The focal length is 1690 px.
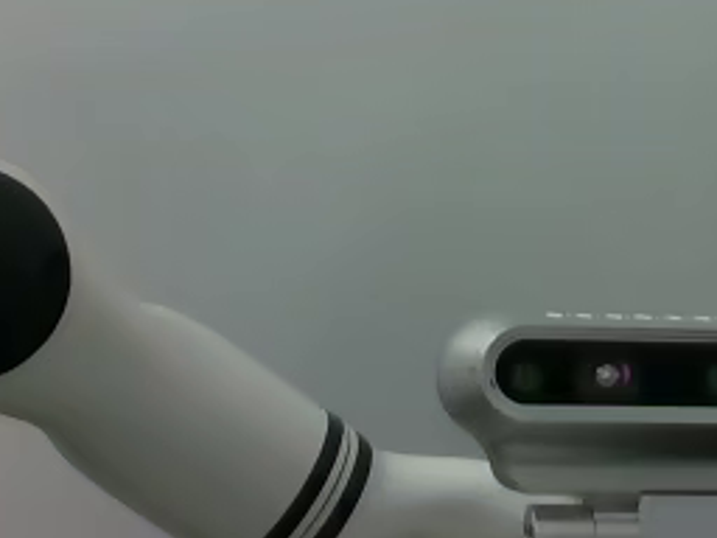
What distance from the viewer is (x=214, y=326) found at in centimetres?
77.0

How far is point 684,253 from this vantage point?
0.74 metres

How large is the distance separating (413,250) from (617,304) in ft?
0.31

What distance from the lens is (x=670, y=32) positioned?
734mm

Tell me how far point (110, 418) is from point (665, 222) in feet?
1.09

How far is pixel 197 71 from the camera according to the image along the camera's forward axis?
767mm

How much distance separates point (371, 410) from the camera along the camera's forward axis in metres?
0.76

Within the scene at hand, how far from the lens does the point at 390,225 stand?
0.76 metres

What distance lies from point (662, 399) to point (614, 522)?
0.04 meters

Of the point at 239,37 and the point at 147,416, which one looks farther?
the point at 239,37

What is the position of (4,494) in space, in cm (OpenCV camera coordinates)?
(-15.7, 10.0, 79.2)

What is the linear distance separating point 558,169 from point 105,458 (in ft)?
1.03

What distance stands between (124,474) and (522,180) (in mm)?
305

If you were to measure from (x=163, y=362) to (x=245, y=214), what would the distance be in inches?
11.13

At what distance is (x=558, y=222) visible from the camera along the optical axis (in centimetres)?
74.6

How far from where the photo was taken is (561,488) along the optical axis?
46.6 centimetres

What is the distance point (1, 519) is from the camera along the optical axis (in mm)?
793

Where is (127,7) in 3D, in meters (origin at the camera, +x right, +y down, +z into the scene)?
(-0.104, -0.118, 0.770)

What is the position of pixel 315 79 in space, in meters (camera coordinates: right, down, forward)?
(-0.020, -0.085, 0.759)
